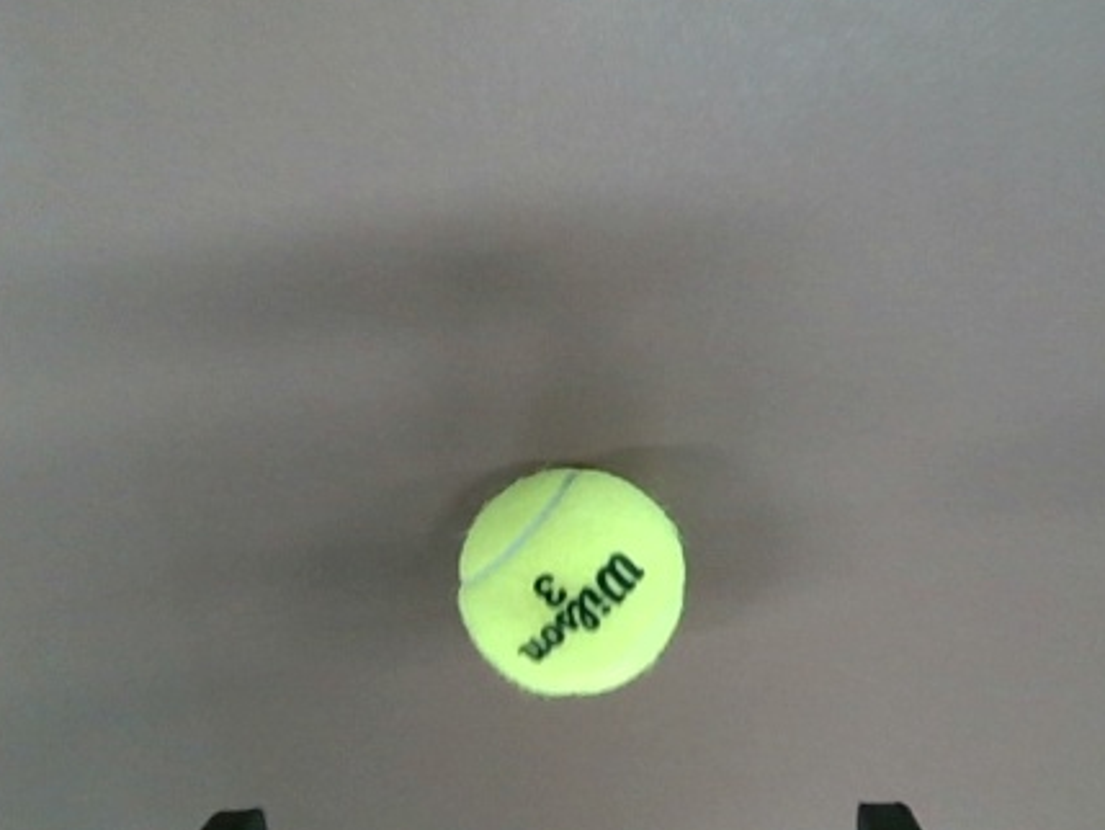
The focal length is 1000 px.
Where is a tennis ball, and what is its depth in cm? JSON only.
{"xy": [575, 560], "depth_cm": 27.0}
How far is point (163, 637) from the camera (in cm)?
34.3
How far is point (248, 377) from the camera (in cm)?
31.3
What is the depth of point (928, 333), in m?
0.309
